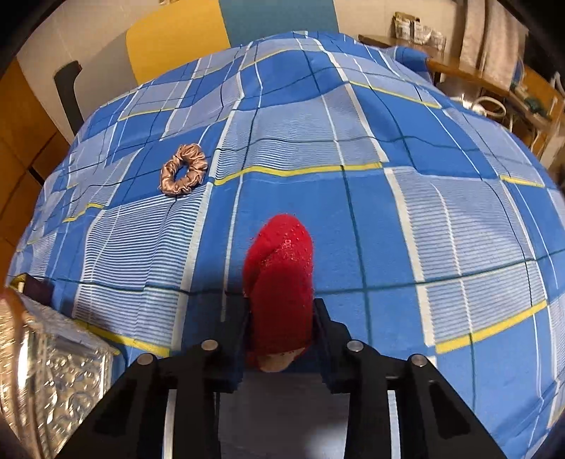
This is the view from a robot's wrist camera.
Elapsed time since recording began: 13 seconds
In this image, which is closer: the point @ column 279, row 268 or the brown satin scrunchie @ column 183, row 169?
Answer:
the point @ column 279, row 268
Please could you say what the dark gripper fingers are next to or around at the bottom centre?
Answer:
A fuzzy red object.
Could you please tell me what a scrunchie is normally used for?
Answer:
It is normally used for tying back hair.
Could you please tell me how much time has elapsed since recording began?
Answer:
13 seconds have elapsed since recording began.
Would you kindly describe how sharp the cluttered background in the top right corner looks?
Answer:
Slightly soft and blurry.
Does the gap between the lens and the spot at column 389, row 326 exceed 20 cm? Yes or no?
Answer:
no
